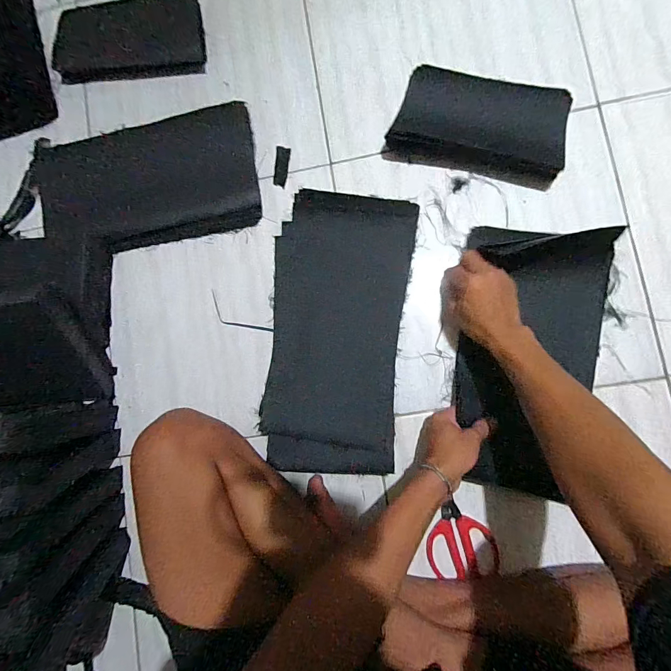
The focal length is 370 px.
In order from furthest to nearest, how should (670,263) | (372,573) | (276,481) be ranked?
(670,263) → (276,481) → (372,573)

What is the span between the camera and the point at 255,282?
564 mm

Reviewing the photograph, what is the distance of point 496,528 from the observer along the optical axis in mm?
508

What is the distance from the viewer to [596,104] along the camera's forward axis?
533 millimetres

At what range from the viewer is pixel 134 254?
23.35 inches

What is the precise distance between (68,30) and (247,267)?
508 millimetres

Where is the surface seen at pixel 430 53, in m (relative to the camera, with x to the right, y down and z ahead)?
(0.146, -0.432, 0.568)

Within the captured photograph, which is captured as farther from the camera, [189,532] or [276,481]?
[276,481]

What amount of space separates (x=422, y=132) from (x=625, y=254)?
33.1 cm

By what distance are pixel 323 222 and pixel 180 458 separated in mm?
365

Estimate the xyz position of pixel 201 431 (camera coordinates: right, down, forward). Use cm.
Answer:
(-15.8, 11.3, 43.7)

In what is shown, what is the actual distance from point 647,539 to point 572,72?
60.8 centimetres

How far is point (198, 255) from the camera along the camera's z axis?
23.10 inches

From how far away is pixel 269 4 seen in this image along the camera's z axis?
602 millimetres

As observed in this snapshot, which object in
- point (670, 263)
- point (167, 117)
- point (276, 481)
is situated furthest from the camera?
point (167, 117)

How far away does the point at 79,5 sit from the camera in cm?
62.3

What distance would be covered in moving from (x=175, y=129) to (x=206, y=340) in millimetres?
350

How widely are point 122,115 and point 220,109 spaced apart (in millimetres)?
172

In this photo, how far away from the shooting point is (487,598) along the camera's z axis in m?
0.47

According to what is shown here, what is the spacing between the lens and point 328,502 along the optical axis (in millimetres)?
486

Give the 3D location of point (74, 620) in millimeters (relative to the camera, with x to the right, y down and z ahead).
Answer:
(-362, 396, 514)

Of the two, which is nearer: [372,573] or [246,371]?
[372,573]

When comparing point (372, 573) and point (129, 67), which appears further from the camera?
point (129, 67)
